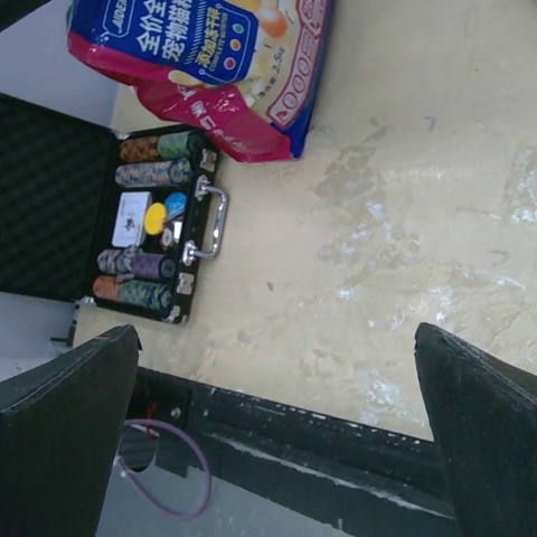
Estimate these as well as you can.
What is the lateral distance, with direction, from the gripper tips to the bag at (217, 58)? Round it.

0.06 m to the left

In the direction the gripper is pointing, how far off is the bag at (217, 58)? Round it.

0.42 m

